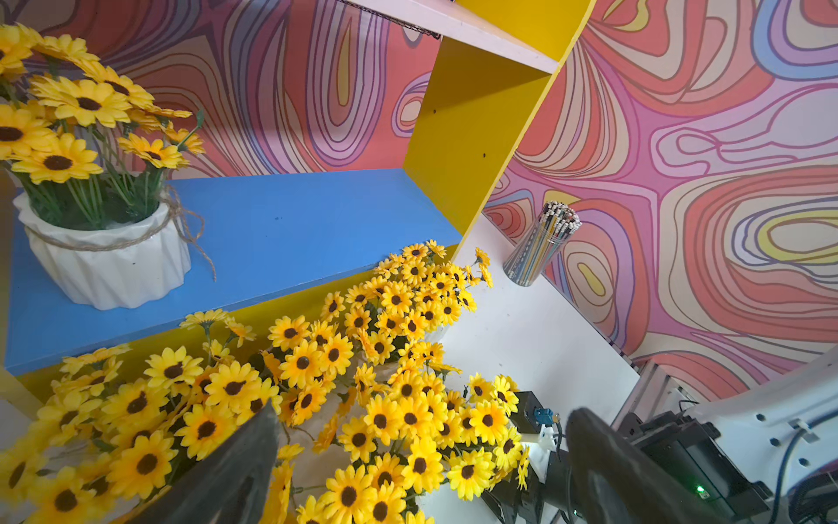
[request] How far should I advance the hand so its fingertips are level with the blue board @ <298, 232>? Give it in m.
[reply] 0.294 m.
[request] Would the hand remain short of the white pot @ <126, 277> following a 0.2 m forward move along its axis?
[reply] No.
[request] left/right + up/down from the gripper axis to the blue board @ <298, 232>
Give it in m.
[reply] Left 0.160 m, down 0.057 m.
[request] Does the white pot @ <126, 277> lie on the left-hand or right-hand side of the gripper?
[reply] Left.
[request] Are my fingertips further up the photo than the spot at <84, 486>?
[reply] Yes.
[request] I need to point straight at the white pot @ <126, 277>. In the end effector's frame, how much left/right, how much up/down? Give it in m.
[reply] Left 0.234 m, down 0.030 m.
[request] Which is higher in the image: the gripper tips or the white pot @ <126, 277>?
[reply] The white pot @ <126, 277>.
